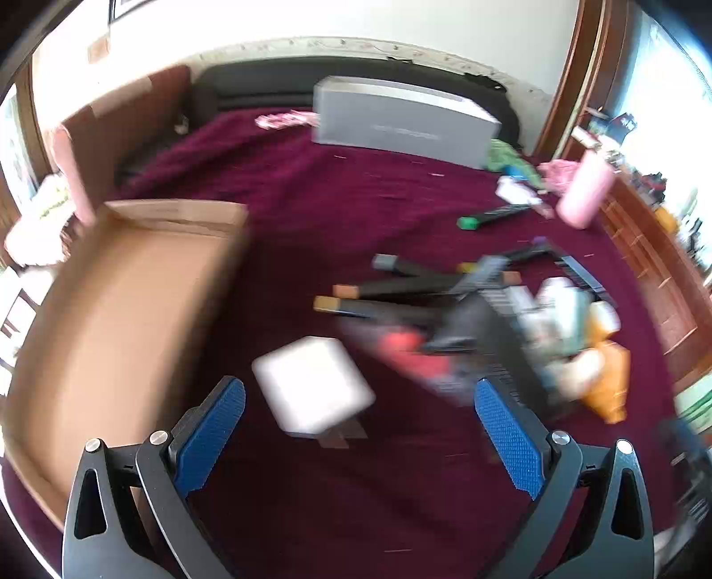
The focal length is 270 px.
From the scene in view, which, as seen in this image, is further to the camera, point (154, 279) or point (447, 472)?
point (154, 279)

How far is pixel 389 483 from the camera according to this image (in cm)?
13.6

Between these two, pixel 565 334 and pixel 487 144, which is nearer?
pixel 565 334

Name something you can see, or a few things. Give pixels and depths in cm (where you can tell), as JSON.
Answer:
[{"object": "white charger block", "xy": [312, 392]}, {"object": "open cardboard box", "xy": [125, 312], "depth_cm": 16.7}]

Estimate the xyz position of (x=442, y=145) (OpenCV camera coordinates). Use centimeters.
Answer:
(13.1, -23.8, 35.6)

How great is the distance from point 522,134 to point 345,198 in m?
1.687

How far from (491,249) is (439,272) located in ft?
0.278

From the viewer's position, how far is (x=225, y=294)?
7.90 inches

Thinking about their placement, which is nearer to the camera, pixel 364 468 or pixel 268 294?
pixel 364 468

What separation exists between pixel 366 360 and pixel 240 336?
9.2cm

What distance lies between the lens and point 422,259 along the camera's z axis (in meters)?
0.246

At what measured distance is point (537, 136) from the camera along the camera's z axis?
122.8 cm

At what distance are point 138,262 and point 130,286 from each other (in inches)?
1.12

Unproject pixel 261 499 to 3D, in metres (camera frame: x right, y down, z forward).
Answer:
(-0.055, 0.115, 0.121)

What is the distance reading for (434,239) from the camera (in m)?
0.266

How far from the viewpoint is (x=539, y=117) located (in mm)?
1133

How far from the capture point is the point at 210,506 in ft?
0.364

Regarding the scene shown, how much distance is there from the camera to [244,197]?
278 mm
